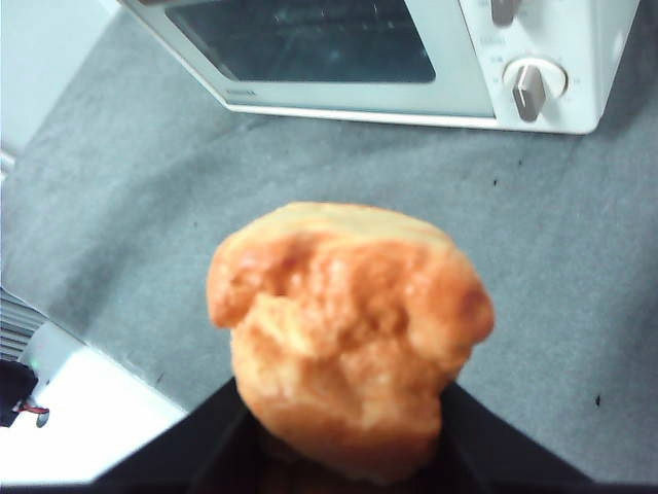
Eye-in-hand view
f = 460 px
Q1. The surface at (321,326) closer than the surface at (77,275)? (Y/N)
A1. Y

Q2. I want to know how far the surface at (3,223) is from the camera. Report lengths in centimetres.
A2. The surface at (3,223) sits about 71.4 centimetres away.

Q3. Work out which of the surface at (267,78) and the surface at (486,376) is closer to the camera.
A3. The surface at (486,376) is closer to the camera.

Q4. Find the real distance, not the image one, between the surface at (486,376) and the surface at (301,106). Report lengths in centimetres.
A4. About 29.4 centimetres.

